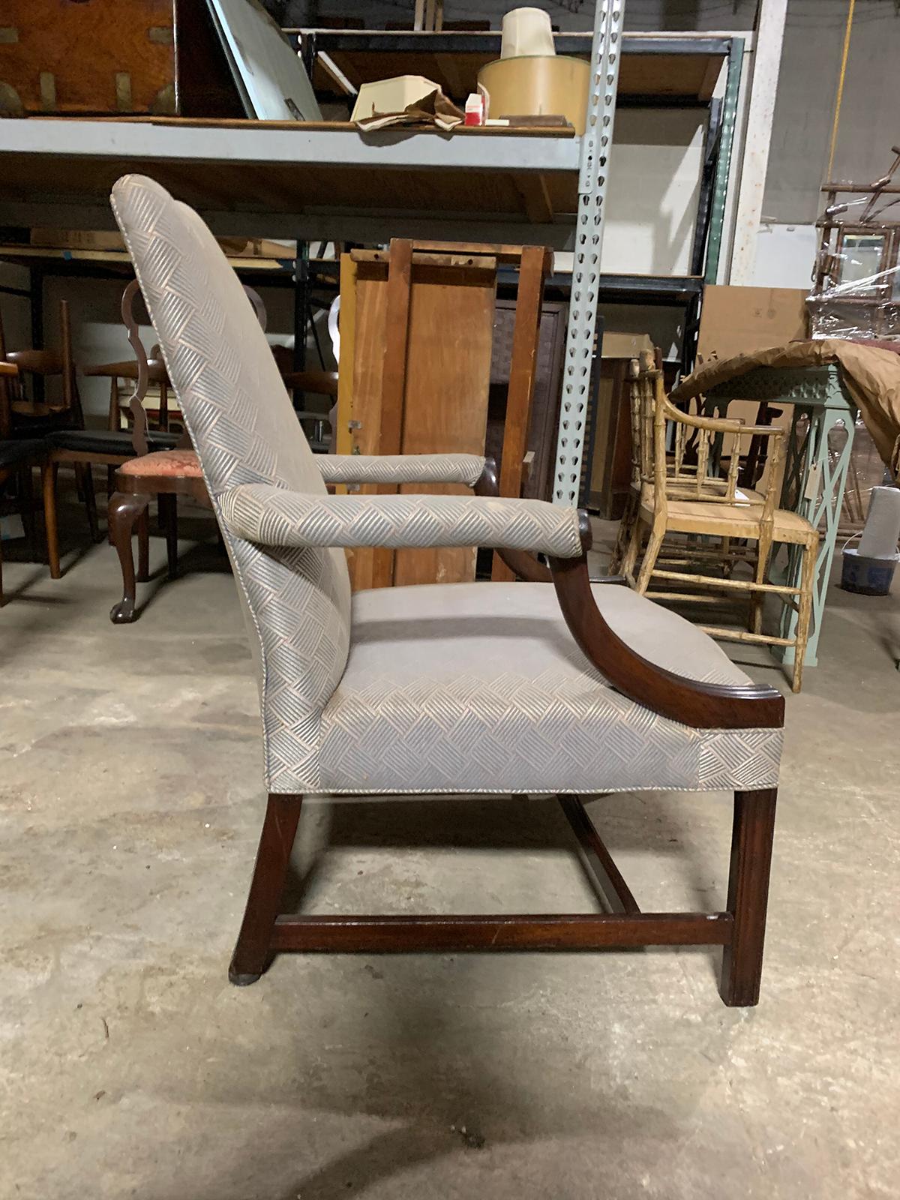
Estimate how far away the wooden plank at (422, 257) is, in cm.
193.1
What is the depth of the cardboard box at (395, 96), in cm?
187.3
